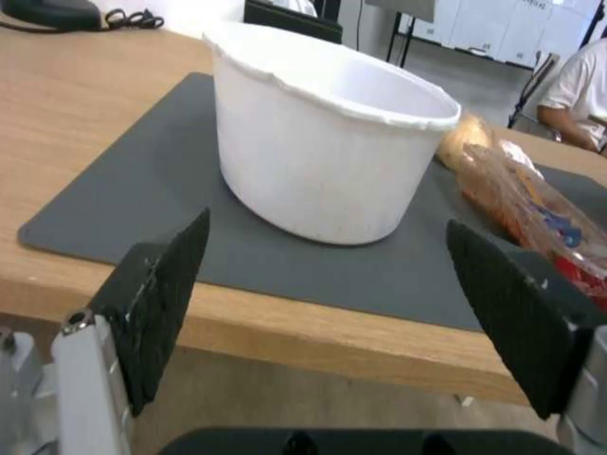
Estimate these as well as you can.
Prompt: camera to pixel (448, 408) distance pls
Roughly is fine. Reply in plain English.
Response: The scene depth at pixel (448, 408) is 112 cm.

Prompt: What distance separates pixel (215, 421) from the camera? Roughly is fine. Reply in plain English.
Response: Relative to the camera, pixel (215, 421) sits at a depth of 92 cm.

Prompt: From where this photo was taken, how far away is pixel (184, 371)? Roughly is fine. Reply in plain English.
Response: Seen from the camera, pixel (184, 371) lies at a depth of 100 cm.

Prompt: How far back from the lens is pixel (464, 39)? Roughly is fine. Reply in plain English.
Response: The range from the camera to pixel (464, 39) is 257 cm.

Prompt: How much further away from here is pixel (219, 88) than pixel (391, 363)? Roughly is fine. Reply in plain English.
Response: With pixel (391, 363) set to zero depth, pixel (219, 88) sits at 4 cm.

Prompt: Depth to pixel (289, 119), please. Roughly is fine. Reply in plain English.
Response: Pixel (289, 119) lies at roughly 19 cm from the camera.

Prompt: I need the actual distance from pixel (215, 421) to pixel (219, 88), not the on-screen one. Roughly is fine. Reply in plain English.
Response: Pixel (215, 421) and pixel (219, 88) are 88 cm apart.

